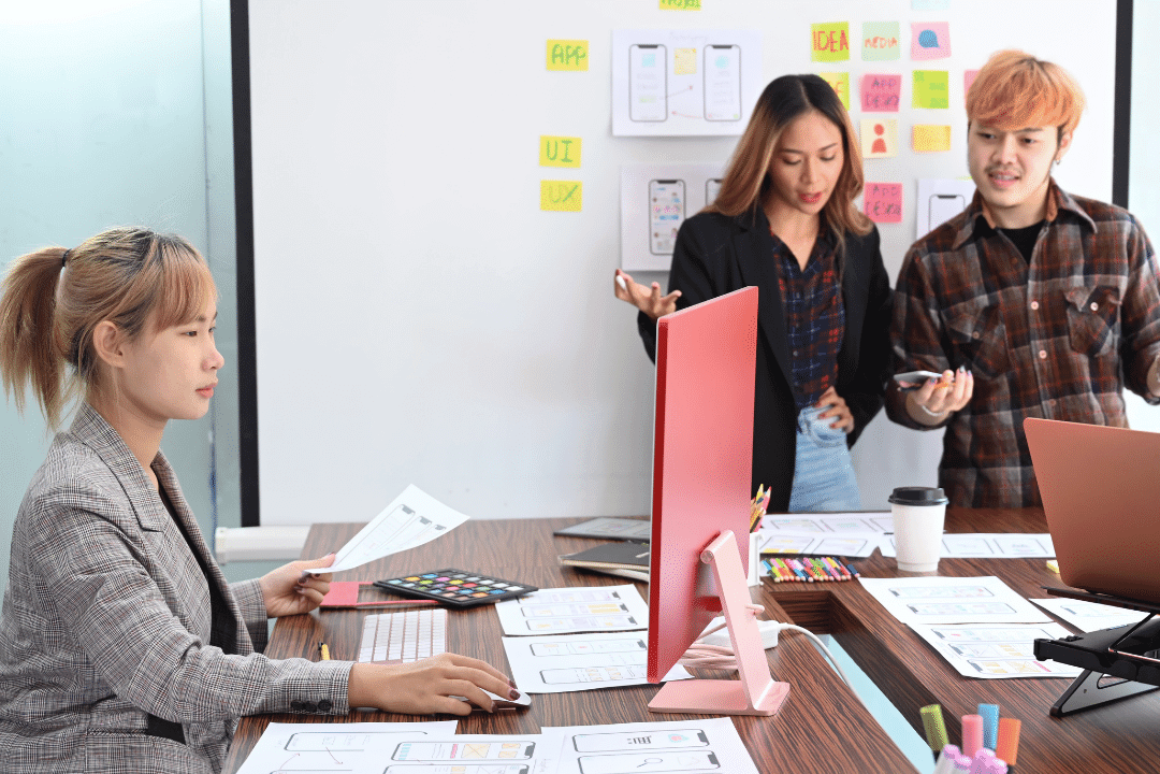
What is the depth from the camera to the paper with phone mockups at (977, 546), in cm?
173.7
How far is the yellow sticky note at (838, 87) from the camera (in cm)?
275.0
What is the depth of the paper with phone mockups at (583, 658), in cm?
122.4
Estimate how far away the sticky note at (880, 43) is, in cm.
276.0
